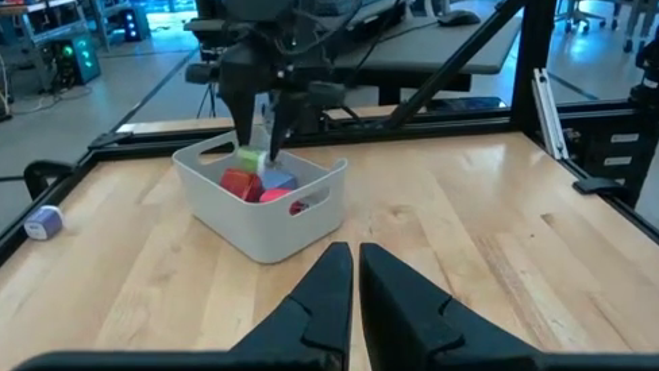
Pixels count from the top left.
nearest pick (the white tub @ x=268, y=225, the surface at x=31, y=41): the white tub @ x=268, y=225
depth to the surface at x=31, y=343: 38.6 cm
the surface at x=69, y=300 depth from viewpoint: 43.4 cm
the surface at x=139, y=78 depth beyond the surface at x=558, y=292: 406.2 cm
